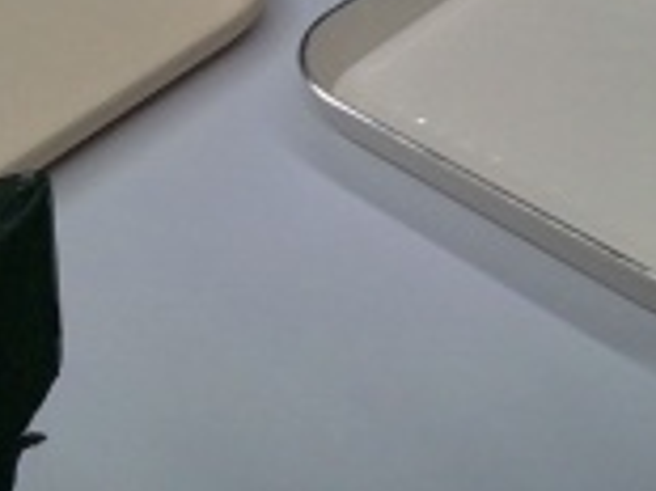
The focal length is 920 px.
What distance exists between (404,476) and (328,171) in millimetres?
90

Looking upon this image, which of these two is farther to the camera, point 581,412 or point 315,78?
point 315,78

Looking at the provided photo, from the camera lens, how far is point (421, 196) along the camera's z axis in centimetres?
24.4

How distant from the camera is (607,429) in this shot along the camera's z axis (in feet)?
0.65

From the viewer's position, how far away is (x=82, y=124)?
9.98 inches

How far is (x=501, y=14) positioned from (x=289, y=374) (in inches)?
5.89

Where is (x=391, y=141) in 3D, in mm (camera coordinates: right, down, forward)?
(17, -28, 244)

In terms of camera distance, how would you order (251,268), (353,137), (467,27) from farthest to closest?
(467,27), (353,137), (251,268)

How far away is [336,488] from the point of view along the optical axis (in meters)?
0.19

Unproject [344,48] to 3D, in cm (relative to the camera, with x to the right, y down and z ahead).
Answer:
(0.5, -6.0, 27.6)

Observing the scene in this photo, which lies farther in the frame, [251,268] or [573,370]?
[251,268]

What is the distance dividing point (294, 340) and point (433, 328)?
1.28 inches

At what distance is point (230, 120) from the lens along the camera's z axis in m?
0.27

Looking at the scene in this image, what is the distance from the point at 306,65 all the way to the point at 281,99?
0.02 m

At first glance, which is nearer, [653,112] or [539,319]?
[539,319]

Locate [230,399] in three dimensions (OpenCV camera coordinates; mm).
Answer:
(-22, 34, 207)

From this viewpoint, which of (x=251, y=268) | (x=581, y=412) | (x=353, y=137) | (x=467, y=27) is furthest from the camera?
(x=467, y=27)

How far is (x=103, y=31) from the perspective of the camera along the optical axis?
0.967 feet

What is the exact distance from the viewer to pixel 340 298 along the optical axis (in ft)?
0.73

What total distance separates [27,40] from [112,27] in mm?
28

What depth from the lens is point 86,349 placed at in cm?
21.7

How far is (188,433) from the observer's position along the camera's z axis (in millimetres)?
202

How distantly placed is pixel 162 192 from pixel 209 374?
61 millimetres
